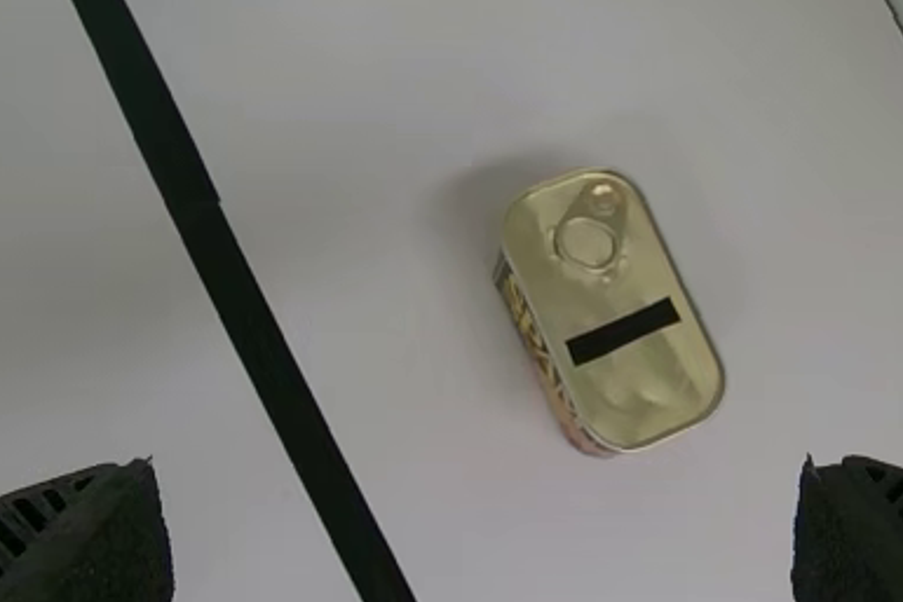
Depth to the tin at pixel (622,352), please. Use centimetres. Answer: around 32.6 centimetres
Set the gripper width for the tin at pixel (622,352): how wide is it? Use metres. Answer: around 0.061 metres
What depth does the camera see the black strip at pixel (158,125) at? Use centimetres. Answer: around 35.6 centimetres
